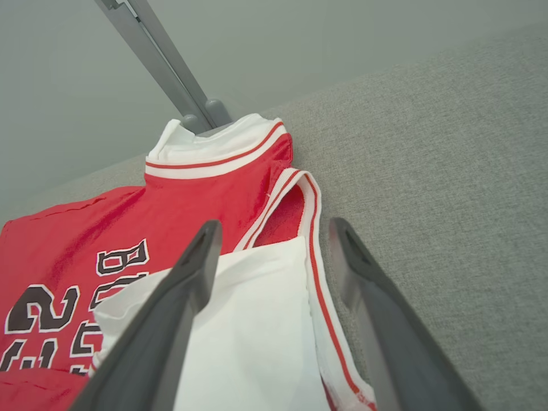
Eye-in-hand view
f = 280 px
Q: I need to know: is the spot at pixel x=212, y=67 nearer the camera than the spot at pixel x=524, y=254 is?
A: no
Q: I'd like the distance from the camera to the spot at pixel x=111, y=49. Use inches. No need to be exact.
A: about 19 inches
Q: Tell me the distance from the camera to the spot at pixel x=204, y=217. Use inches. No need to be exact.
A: about 9 inches
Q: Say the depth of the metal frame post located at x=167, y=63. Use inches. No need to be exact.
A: about 21 inches
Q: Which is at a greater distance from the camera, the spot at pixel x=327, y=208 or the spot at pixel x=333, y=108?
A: the spot at pixel x=333, y=108
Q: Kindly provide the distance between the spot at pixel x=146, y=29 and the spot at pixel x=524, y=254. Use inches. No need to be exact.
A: about 23 inches
